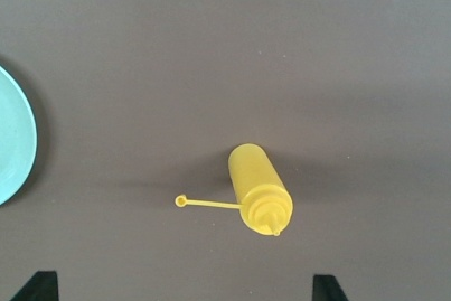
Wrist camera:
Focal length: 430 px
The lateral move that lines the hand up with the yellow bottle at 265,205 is 5.4 centimeters to the right.
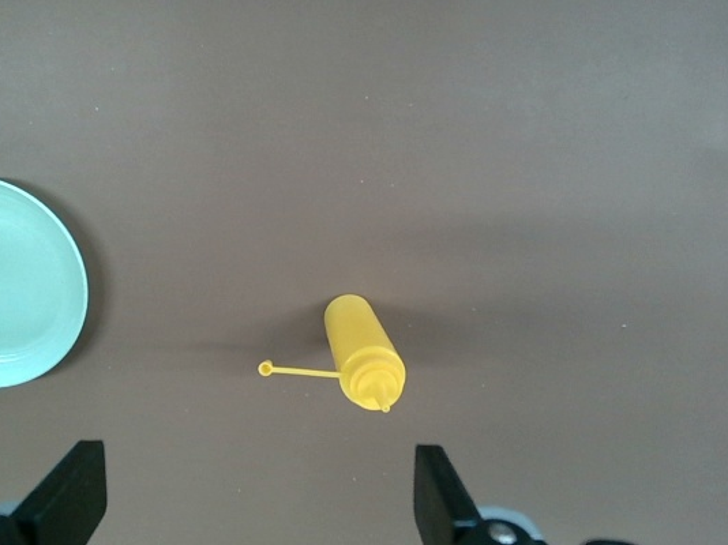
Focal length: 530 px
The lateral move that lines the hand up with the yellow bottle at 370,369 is 6.2 centimeters to the right.
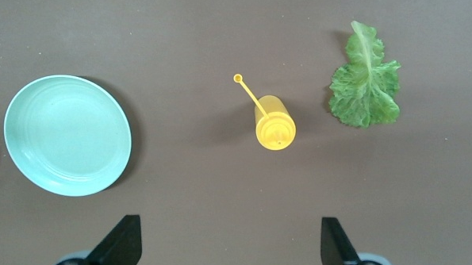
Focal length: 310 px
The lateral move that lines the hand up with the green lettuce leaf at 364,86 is 18.5 centimeters to the right.
